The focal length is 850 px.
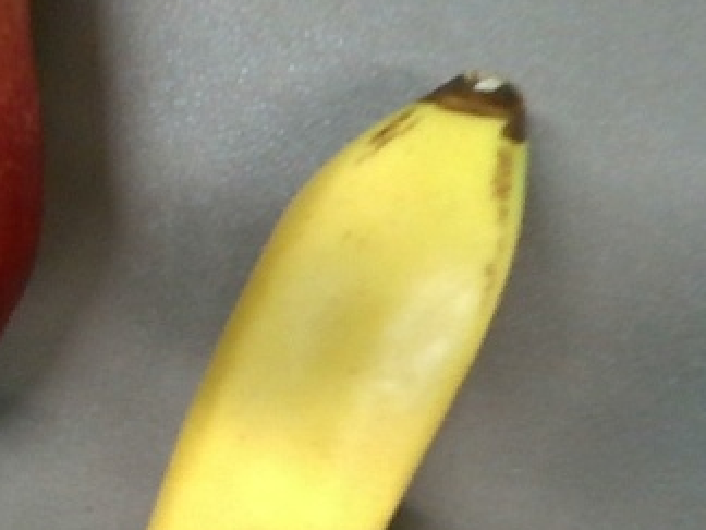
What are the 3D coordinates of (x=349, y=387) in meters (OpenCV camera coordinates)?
(-0.001, 0.017, 0.117)

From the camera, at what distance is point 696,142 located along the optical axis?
146 mm

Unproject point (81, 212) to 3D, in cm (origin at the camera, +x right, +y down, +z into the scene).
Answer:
(-5.1, -1.0, 15.4)

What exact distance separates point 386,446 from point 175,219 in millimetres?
61

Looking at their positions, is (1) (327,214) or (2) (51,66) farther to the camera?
(2) (51,66)

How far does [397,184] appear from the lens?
0.119 m

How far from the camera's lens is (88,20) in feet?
0.495

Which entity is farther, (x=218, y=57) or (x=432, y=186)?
(x=218, y=57)

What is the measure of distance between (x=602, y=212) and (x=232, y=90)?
0.216ft

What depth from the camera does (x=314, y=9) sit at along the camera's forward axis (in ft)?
0.487

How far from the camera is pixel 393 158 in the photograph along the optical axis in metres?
0.121

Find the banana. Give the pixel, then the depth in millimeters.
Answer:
(303,459), 117 millimeters

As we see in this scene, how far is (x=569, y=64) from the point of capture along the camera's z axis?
0.481 ft

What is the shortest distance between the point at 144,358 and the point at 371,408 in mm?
57

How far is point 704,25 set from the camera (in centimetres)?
14.5

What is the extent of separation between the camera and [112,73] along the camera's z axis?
15.1cm
